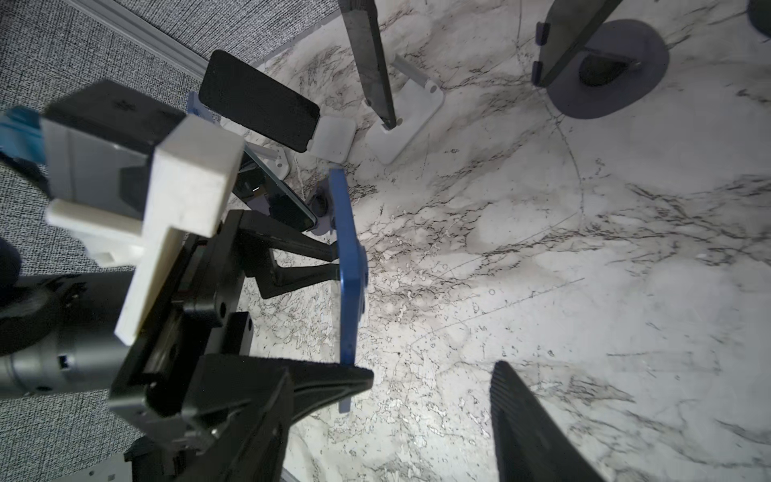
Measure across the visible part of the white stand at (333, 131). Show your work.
True span ≈ 6.7 cm
Opposite edges: (325, 159), (338, 117)
Span in the image = √((338 - 325)² + (159 - 117)²) = 44 px
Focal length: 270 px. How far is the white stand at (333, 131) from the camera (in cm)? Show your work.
Distance from the camera = focal length × true span / span in the image = 270 × 6.7 / 44 = 41.1 cm
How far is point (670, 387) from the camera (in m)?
0.19
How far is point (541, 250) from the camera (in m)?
0.25
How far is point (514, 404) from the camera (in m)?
0.08
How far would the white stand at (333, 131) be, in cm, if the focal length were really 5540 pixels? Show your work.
Distance from the camera = focal length × true span / span in the image = 5540 × 6.7 / 44 = 843.6 cm
